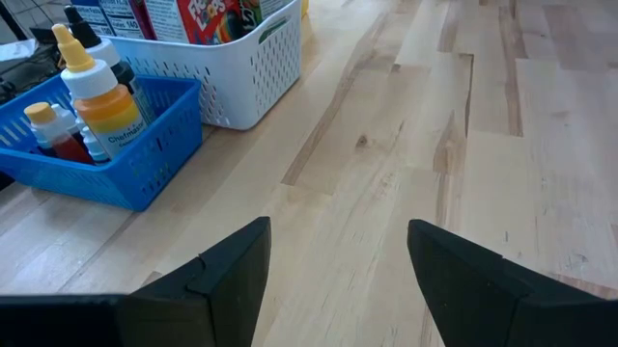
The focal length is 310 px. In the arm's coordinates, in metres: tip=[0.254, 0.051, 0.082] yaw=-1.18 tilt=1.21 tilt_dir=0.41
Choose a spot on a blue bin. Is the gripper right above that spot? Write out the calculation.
Blue bin: pixel (123, 183)
Spot straight below the gripper: (338, 332)
Offset right in the image ≈ -0.138 m
Offset up in the image ≈ 0.083 m
Image right, in the arm's axes = (cos(yaw), sin(yaw)) = (cos(-1.18), sin(-1.18)) = (0.381, -0.925)
Image up, in the arm's axes = (-sin(yaw), cos(yaw)) = (0.925, 0.381)
Move = offset right * image right + offset up * image up = -0.138 * (0.381, -0.925) + 0.083 * (0.925, 0.381) = (0.024, 0.159) m
New position = tip + move = (0.254, 0.051) + (0.024, 0.159) = (0.278, 0.210) m
Length of the move = sqrt(0.024^2 + 0.159^2) = 0.161 m
Lined up (within 0.02 m)? 0.161 >= 0.02, so no
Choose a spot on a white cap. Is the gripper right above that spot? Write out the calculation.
White cap: pixel (89, 83)
Spot straight below the gripper: (338, 332)
Offset right in the image ≈ -0.148 m
Offset up in the image ≈ 0.113 m
Image right, in the arm's axes = (cos(yaw), sin(yaw)) = (cos(-1.18), sin(-1.18)) = (0.381, -0.925)
Image up, in the arm's axes = (-sin(yaw), cos(yaw)) = (0.925, 0.381)
Move = offset right * image right + offset up * image up = -0.148 * (0.381, -0.925) + 0.113 * (0.925, 0.381) = (0.048, 0.180) m
New position = tip + move = (0.254, 0.051) + (0.048, 0.180) = (0.302, 0.231) m
Length of the move = sqrt(0.048^2 + 0.180^2) = 0.186 m
Lined up (within 0.02 m)? 0.186 >= 0.02, so no
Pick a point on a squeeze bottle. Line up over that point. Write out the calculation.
Squeeze bottle: pixel (103, 104)
Spot straight below the gripper: (338, 332)
Offset right in the image ≈ -0.146 m
Offset up in the image ≈ 0.112 m
Image right, in the arm's axes = (cos(yaw), sin(yaw)) = (cos(-1.18), sin(-1.18)) = (0.381, -0.925)
Image up, in the arm's axes = (-sin(yaw), cos(yaw)) = (0.925, 0.381)
Move = offset right * image right + offset up * image up = -0.146 * (0.381, -0.925) + 0.112 * (0.925, 0.381) = (0.048, 0.178) m
New position = tip + move = (0.254, 0.051) + (0.048, 0.178) = (0.302, 0.229) m
Length of the move = sqrt(0.048^2 + 0.178^2) = 0.184 m
Lined up to begin with (within 0.02 m)? 0.184 >= 0.02, so no
